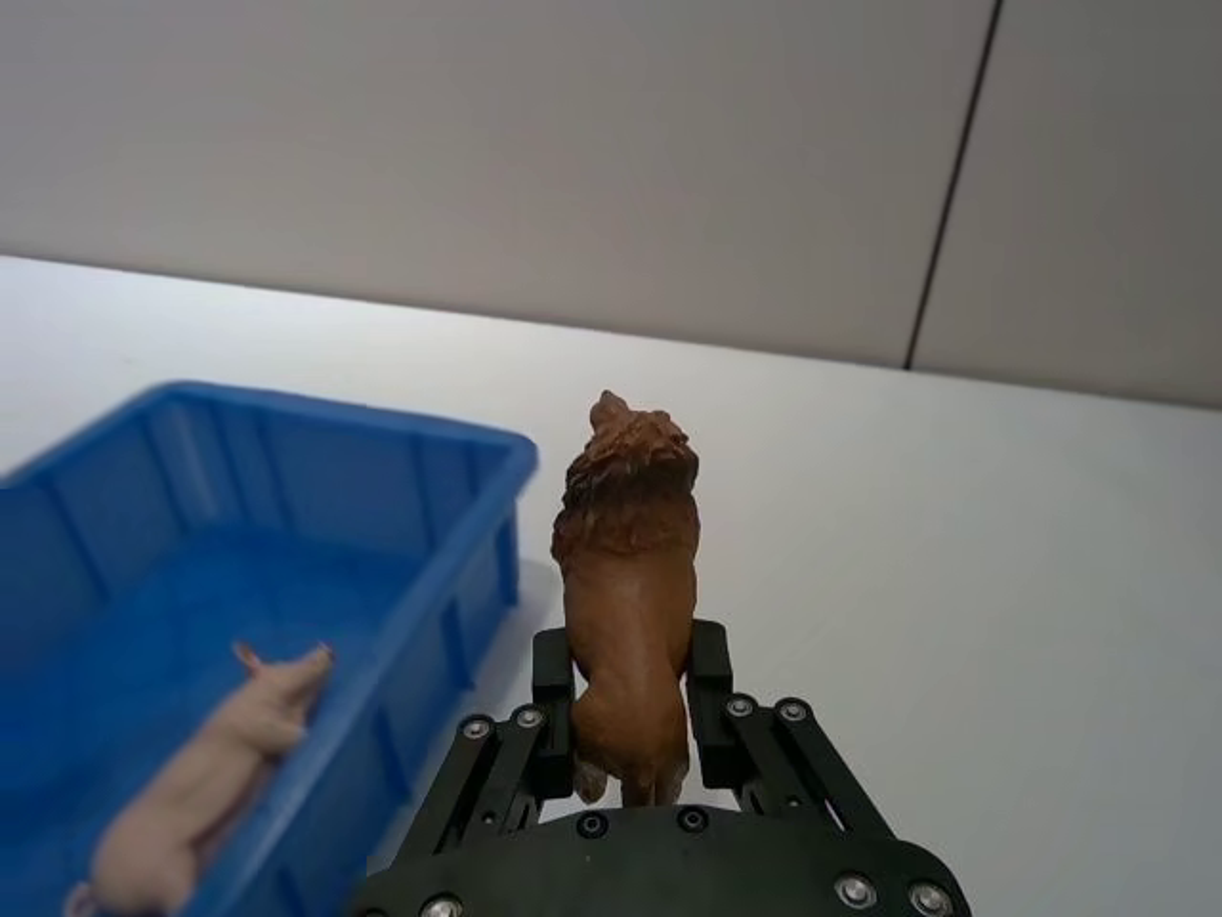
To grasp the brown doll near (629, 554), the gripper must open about 2.9 centimeters.
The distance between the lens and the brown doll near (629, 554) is 16.6 centimeters.
